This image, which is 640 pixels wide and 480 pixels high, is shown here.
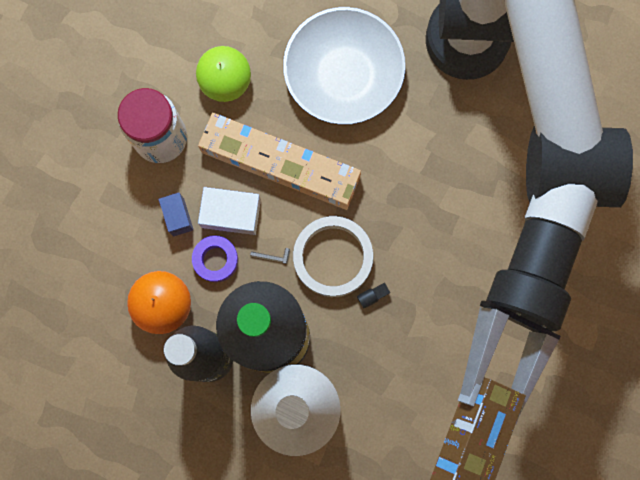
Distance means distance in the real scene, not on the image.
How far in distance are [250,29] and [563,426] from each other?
0.637 metres

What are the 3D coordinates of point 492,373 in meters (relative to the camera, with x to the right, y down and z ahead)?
(0.211, 0.163, 1.167)

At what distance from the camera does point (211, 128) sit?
118.2 cm

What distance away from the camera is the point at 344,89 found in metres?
1.221

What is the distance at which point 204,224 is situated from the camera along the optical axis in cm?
116.9

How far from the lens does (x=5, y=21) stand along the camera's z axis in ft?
4.092

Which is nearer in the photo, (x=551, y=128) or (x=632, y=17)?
(x=551, y=128)

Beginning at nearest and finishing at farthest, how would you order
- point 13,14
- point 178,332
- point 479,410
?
1. point 479,410
2. point 178,332
3. point 13,14

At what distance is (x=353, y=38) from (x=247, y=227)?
0.284m

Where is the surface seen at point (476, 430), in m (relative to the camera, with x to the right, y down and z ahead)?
(0.149, 0.182, 0.909)

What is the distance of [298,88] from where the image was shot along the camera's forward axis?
1.205 meters

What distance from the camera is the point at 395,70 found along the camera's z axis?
120.5cm

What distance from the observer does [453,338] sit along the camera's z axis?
1.174 m

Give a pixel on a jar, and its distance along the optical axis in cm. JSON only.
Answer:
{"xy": [152, 125], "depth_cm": 111.0}

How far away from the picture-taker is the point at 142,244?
1.198 m

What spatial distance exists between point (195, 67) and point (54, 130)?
0.198 metres

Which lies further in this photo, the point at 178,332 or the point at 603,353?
the point at 603,353

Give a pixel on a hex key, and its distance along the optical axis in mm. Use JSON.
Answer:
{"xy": [272, 257], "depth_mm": 1187}

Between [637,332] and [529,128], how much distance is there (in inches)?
11.30
